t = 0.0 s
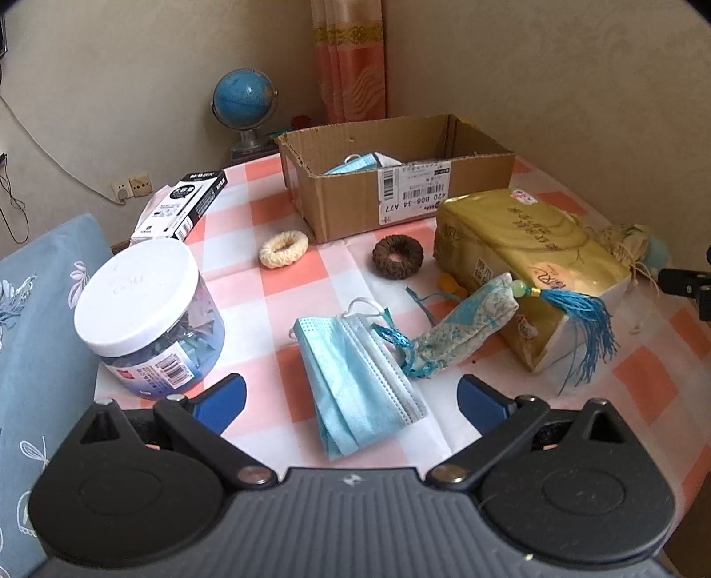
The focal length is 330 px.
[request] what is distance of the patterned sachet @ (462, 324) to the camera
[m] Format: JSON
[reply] {"result_m": 0.172}
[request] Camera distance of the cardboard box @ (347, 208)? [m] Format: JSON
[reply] {"result_m": 0.277}
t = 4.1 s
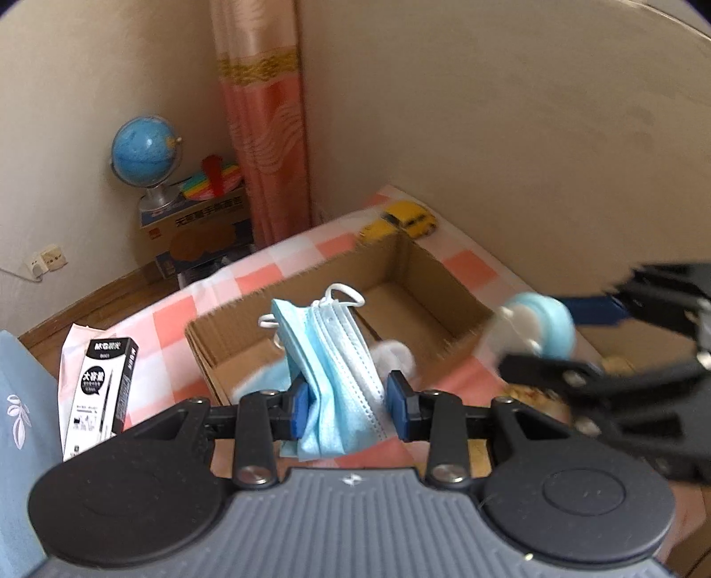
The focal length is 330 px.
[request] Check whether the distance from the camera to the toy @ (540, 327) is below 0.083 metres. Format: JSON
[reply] {"result": false}
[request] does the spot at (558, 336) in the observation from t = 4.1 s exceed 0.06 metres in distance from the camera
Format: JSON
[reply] {"result": true}
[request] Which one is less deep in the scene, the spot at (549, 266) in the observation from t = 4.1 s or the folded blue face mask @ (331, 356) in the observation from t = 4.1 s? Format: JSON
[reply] {"result": "folded blue face mask @ (331, 356) in the observation from t = 4.1 s"}
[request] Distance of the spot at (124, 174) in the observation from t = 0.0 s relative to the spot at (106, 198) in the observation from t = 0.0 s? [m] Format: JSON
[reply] {"result_m": 0.134}
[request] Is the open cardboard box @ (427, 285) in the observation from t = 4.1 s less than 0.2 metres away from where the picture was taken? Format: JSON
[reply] {"result": false}
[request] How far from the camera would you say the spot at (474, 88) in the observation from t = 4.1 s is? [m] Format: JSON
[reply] {"result_m": 0.315}
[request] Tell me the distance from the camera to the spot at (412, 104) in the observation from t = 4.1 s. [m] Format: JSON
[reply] {"result_m": 0.413}
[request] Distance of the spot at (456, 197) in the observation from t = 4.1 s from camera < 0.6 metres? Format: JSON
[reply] {"result": true}
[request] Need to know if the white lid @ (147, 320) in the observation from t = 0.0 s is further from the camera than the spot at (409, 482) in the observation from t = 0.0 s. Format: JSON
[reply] {"result": true}
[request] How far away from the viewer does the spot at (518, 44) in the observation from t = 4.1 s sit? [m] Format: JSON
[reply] {"result_m": 0.233}
